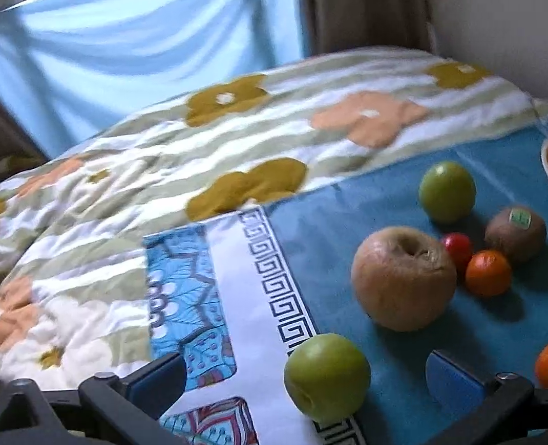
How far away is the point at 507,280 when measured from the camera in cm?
24.8

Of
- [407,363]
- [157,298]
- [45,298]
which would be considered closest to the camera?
[407,363]

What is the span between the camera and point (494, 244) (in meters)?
0.273

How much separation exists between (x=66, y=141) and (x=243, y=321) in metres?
1.530

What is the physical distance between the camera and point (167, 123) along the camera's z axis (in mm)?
1145

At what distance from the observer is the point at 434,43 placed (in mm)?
1420

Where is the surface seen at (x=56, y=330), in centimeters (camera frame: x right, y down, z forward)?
(-41.2, 18.7, 61.4)

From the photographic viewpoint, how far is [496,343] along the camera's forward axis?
0.230m

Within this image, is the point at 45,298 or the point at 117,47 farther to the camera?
the point at 117,47

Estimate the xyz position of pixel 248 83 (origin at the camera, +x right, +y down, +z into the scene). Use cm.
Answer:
(-9.0, -45.4, 119.2)

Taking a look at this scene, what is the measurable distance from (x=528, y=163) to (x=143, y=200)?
769mm

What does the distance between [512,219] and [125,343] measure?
0.545m

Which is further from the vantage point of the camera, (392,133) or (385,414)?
(392,133)

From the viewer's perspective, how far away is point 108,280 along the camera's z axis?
68.2 centimetres

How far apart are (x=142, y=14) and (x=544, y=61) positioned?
1444mm

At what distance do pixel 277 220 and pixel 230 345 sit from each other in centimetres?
14.5

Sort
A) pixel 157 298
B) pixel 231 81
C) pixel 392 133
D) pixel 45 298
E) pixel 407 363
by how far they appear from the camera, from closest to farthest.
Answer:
pixel 407 363, pixel 157 298, pixel 45 298, pixel 392 133, pixel 231 81

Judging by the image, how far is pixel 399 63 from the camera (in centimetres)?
115.8

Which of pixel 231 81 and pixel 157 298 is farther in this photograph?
pixel 231 81

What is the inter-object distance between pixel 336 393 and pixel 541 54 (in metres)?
1.254

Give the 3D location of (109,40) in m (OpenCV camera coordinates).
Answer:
(-0.661, -0.739, 1.307)

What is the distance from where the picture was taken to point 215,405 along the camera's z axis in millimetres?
244

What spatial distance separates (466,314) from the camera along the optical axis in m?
0.255
